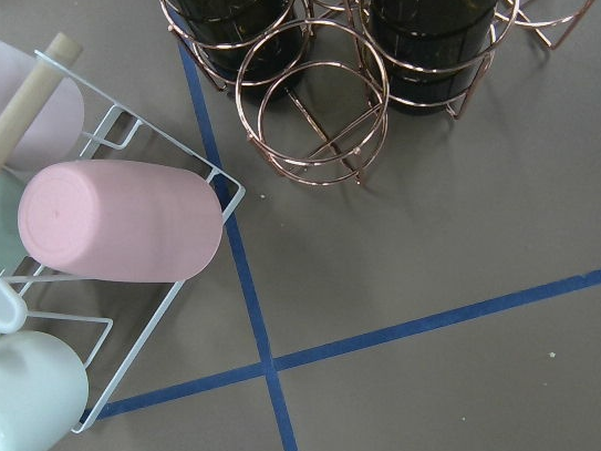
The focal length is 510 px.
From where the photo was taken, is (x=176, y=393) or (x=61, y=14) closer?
(x=176, y=393)

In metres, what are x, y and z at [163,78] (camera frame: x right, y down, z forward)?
(-0.114, -0.123, 0.424)

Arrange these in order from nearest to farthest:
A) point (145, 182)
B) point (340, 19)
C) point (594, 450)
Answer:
point (145, 182), point (594, 450), point (340, 19)

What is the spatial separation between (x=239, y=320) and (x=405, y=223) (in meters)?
0.146

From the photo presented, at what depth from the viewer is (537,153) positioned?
37.9cm

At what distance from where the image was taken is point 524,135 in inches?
15.01

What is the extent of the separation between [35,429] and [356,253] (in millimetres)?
233

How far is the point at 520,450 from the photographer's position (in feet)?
1.182

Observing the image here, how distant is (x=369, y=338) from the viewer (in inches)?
14.99

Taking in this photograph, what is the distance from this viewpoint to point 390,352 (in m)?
0.378

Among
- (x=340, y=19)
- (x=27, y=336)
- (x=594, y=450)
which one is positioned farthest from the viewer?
(x=340, y=19)

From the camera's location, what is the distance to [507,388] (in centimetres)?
36.5

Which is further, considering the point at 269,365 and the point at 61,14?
the point at 61,14

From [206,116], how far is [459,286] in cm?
23.6

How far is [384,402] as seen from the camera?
375 millimetres

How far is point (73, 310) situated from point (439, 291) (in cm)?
28.7

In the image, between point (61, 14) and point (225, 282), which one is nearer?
point (225, 282)

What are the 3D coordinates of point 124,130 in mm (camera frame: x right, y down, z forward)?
(-146, -79, 423)

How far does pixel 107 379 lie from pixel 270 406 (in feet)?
0.428

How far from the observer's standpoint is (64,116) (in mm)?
330

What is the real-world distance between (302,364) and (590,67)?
306mm

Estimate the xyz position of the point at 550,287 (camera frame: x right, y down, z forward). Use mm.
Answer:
(177, 44, 368)

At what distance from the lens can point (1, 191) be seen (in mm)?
313
